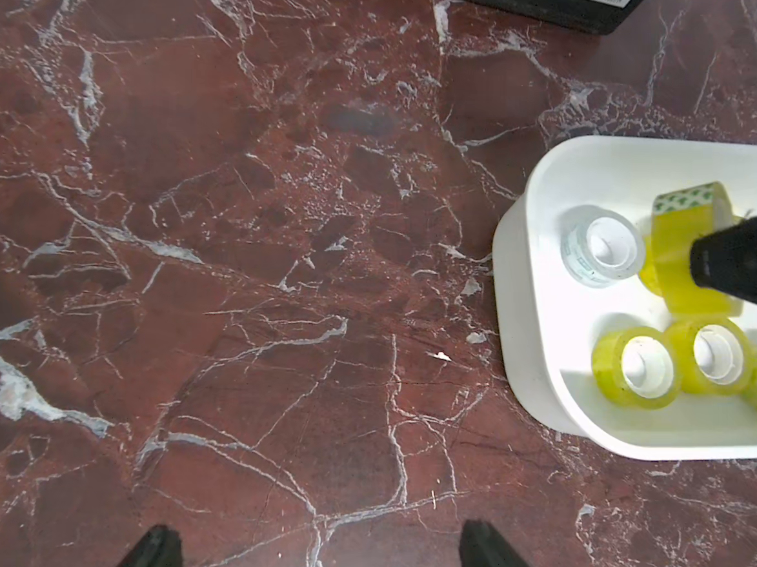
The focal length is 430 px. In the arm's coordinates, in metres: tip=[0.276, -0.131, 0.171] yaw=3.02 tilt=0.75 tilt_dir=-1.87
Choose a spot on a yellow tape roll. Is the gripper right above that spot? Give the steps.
Yellow tape roll: at (632, 357)
Going straight down, the gripper lands at: (274, 469)
Offset right in the picture ≈ 0.232 m
Offset up in the picture ≈ 0.062 m
Picture right, in the arm's axes = (cos(yaw), sin(yaw)) = (cos(3.02), sin(3.02)) = (-0.993, 0.121)
Picture up, in the arm's axes = (-sin(yaw), cos(yaw)) = (-0.121, -0.993)
Move = offset right × picture right + offset up × picture up = 0.232 × (-0.993, 0.121) + 0.062 × (-0.121, -0.993) = (-0.238, -0.033) m
Goal = tip + move = (0.276, -0.131) + (-0.238, -0.033) = (0.038, -0.164) m
Length of the move = √((-0.238)² + (-0.033)²) = 0.240 m
Lined up (within 0.02 m)? 0.240 ≥ 0.02, so no
